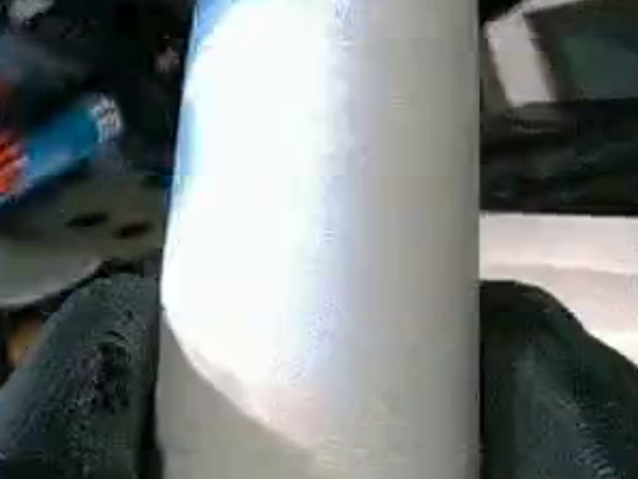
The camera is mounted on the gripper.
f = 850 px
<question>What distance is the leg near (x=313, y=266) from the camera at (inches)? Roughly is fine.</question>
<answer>It's roughly 3 in from the lens.</answer>
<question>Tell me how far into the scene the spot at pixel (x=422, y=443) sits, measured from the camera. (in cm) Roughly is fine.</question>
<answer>It's 8 cm away.</answer>
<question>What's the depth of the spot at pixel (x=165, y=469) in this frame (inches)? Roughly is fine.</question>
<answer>Estimated at 3 in.</answer>
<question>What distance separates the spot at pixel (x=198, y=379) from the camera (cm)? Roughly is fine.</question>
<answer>The camera is 8 cm from the spot at pixel (x=198, y=379).</answer>
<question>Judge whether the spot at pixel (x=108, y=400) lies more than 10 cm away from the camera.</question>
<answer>no</answer>
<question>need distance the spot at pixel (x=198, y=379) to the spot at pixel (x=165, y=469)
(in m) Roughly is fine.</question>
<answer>I get 0.01 m.</answer>
